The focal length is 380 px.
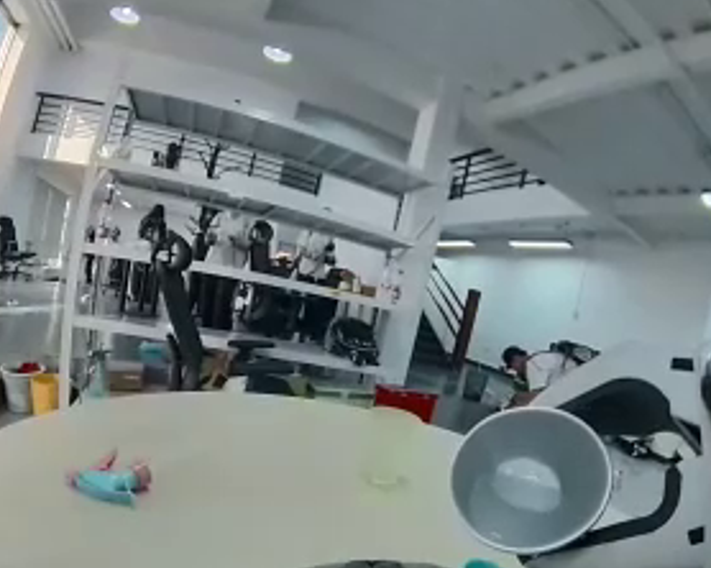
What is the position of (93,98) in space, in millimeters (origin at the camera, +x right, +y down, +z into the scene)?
(-4741, -3638, 6368)

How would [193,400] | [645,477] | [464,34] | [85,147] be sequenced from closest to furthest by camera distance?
1. [193,400]
2. [464,34]
3. [645,477]
4. [85,147]

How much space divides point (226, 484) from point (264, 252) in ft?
8.66

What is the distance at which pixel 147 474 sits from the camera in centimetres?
35.2

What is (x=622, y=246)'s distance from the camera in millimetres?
4716

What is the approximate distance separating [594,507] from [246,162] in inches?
327.28

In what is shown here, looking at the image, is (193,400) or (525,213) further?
(525,213)

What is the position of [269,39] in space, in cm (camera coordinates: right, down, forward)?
(-57.4, -169.2, 253.5)

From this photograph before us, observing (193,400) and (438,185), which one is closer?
(193,400)

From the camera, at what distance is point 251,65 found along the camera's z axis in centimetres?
704.6

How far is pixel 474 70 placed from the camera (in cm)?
283.1

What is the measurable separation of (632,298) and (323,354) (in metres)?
4.39

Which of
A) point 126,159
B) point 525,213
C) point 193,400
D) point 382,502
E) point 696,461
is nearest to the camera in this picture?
point 696,461

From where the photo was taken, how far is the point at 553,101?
259.7 centimetres

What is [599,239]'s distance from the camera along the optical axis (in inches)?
197.52

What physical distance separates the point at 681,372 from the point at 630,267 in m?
5.66

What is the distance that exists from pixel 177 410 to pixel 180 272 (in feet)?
3.63

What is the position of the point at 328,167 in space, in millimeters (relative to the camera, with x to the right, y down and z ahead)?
(-184, -809, 2713)

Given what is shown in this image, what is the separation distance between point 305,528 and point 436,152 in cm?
297.7

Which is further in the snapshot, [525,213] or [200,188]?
[525,213]

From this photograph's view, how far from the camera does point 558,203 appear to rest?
4.77 meters

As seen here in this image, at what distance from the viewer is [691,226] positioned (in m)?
3.75

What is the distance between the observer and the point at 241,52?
663.7 centimetres
